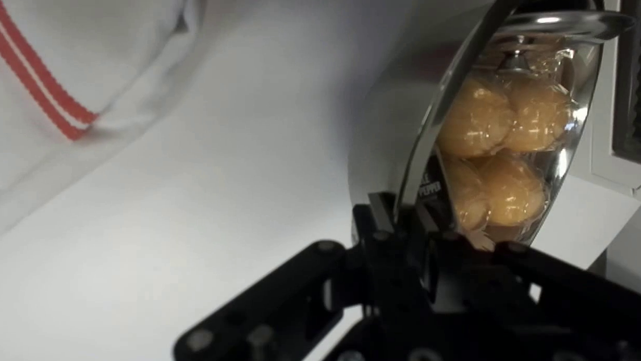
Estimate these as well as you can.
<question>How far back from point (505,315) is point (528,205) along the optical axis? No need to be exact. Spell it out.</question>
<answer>twelve centimetres</answer>
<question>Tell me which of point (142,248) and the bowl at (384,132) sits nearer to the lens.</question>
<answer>the bowl at (384,132)</answer>
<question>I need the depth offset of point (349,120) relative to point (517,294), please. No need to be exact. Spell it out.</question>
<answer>fifteen centimetres</answer>
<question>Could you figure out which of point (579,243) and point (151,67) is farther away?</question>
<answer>point (579,243)</answer>
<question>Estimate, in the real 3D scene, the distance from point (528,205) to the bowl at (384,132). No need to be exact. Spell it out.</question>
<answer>ten centimetres</answer>
